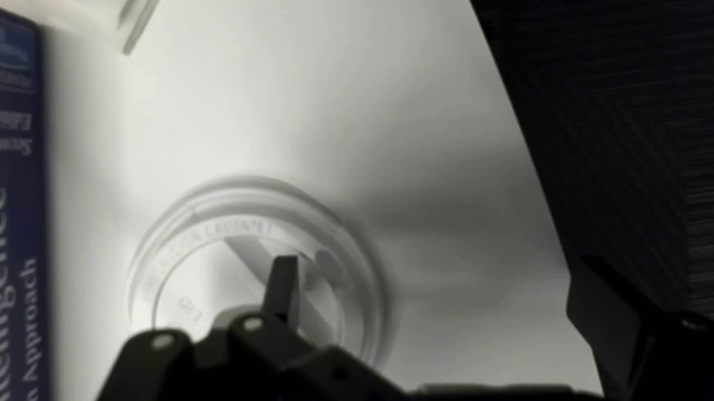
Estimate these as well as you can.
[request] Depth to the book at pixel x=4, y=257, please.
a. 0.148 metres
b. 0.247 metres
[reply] a
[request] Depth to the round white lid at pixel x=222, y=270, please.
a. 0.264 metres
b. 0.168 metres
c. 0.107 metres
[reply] b
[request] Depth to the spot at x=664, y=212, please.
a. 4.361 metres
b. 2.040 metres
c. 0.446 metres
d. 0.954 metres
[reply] d
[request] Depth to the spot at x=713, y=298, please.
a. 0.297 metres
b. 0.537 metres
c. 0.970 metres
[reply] c
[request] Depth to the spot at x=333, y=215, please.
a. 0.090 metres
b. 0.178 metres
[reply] b
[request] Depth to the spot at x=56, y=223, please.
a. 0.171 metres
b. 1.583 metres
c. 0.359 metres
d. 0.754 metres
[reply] a
